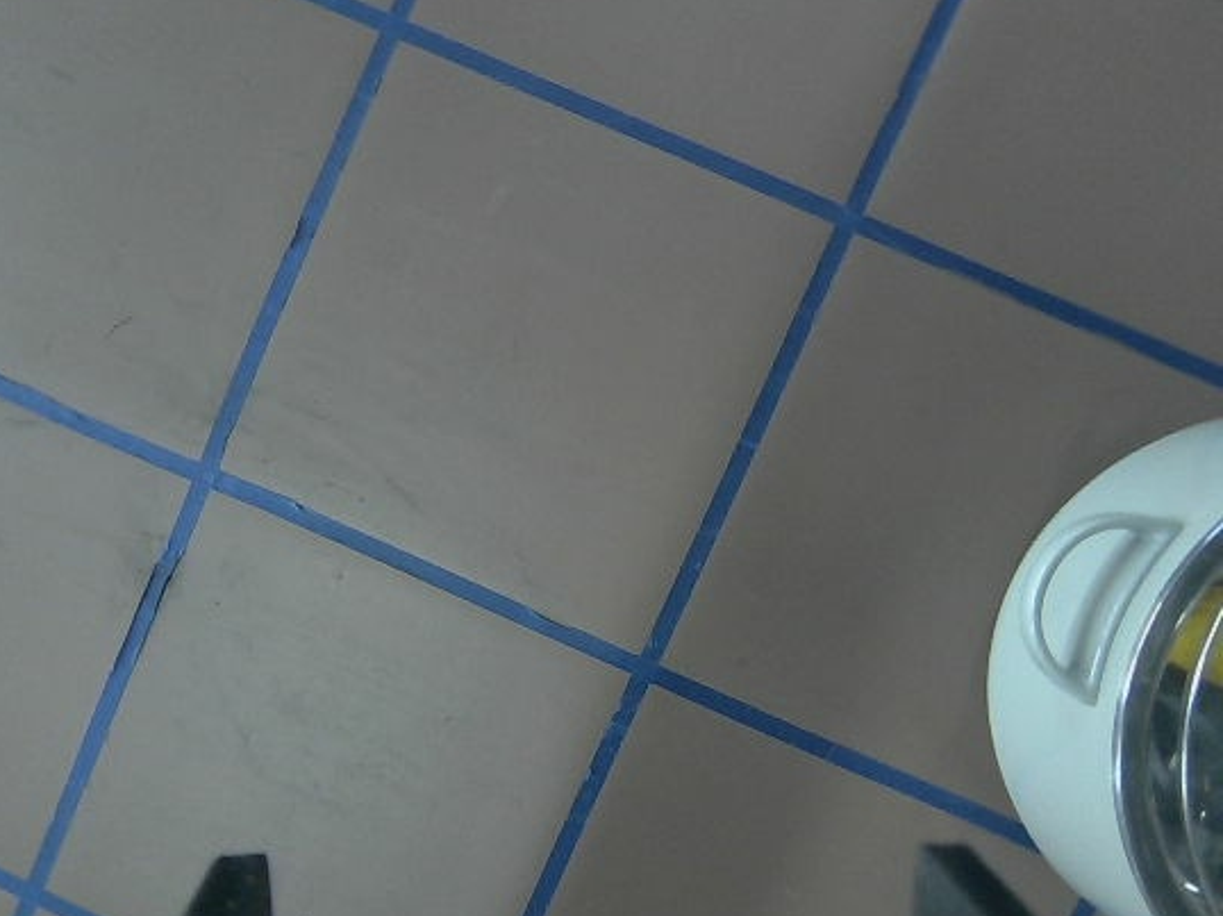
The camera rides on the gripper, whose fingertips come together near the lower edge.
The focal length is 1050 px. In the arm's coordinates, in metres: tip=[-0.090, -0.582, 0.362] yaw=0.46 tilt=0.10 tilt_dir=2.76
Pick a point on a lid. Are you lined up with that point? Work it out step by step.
Lid: at (1169, 878)
Where the gripper would land: (578, 592)
Error right in the picture ≈ 0.211 m
Error up in the picture ≈ -0.089 m
Picture right, in the arm's axes = (cos(yaw), sin(yaw)) = (cos(0.46), sin(0.46)) = (0.896, 0.444)
Picture up, in the arm's axes = (-sin(yaw), cos(yaw)) = (-0.444, 0.896)
Move = error right × picture right + error up × picture up = 0.211 × (0.896, 0.444) + (-0.089) × (-0.444, 0.896) = (0.229, 0.014) m
Goal = tip + move = (-0.090, -0.582) + (0.229, 0.014) = (0.139, -0.568) m
Length of the move = √(0.229² + 0.014²) = 0.229 m
Lined up (within 0.02 m)? 0.229 ≥ 0.02, so no
